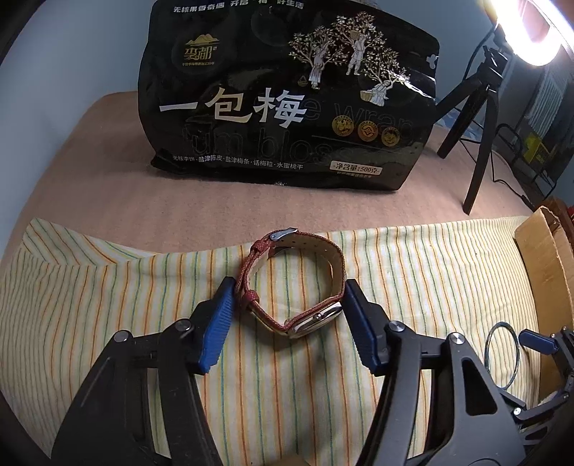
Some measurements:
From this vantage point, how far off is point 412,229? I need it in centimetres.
15.8 centimeters
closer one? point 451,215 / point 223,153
Point 223,153
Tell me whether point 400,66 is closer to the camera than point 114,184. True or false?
True
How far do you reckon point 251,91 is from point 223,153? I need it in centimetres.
5.3 centimeters
